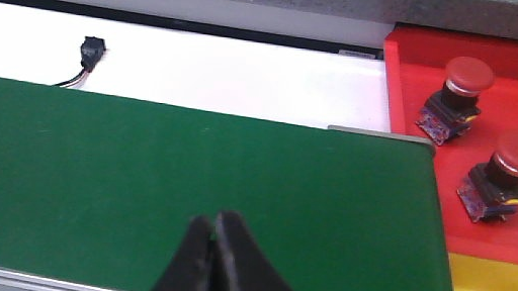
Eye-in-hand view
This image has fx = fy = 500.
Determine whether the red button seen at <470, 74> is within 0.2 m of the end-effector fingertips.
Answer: No
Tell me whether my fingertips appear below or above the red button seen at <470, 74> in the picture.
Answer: Below
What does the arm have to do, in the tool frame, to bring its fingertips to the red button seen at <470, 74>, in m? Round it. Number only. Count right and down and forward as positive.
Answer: 0.20, 0.04, 0.30
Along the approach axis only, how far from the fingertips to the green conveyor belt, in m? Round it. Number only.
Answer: 0.19
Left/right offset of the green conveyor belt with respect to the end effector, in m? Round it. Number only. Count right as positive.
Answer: -0.10
